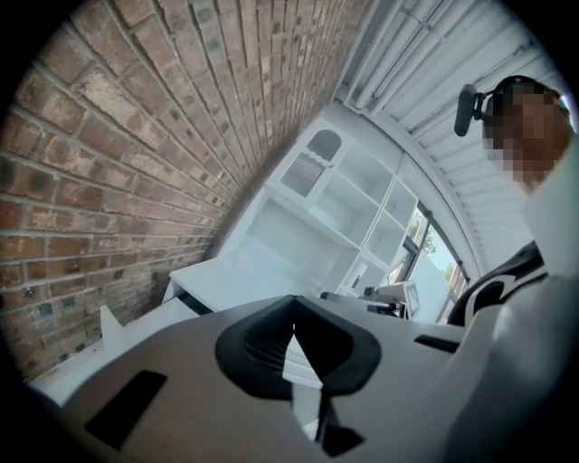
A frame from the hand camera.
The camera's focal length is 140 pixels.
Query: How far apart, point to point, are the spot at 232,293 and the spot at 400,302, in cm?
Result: 55.9 centimetres
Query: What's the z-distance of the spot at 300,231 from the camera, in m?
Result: 1.024 metres
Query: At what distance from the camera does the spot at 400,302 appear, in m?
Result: 0.165 metres
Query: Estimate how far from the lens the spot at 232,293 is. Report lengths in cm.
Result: 51.1 centimetres
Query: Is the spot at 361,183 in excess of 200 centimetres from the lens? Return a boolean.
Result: false
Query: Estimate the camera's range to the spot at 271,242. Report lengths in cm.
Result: 100.5 centimetres
